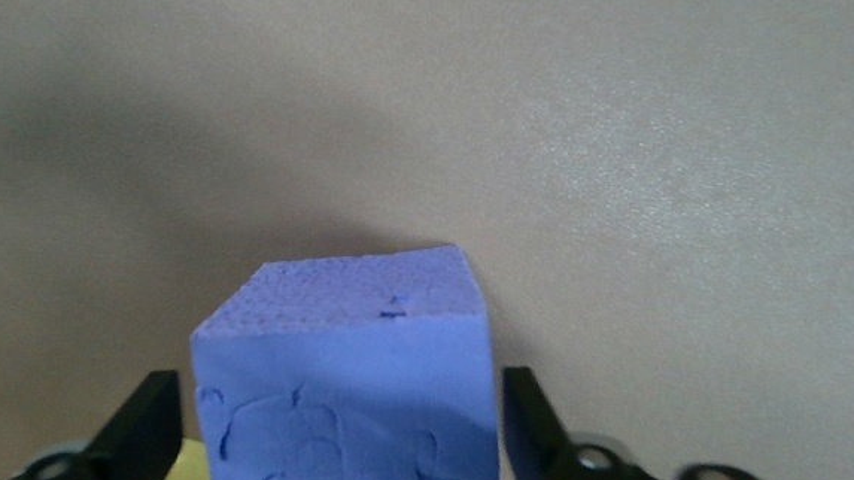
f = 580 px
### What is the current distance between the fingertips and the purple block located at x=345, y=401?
Around 0.053 metres to the purple block located at x=345, y=401.

